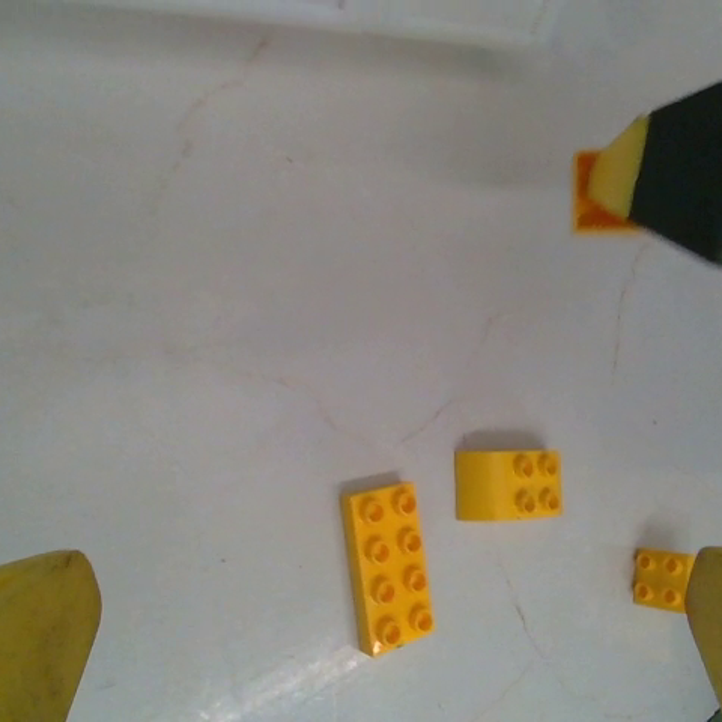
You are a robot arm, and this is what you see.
### Moving the center of a region of interest from the held lego at pixel (x=585, y=218) over to the long yellow brick at pixel (x=388, y=567), is the horizontal move to the right or left?
(a) left
(b) right
a

### To crop the long yellow brick at pixel (x=388, y=567) out of the photo while keeping the held lego at pixel (x=585, y=218), which edge should you trim from: top or bottom?
(a) top
(b) bottom
b

### Project the centers of the held lego at pixel (x=585, y=218) and the long yellow brick at pixel (x=388, y=567) onto the image's horizontal axis. Which end of the resulting interval, left or right, comes from the held lego at pixel (x=585, y=218)?
(a) left
(b) right
b

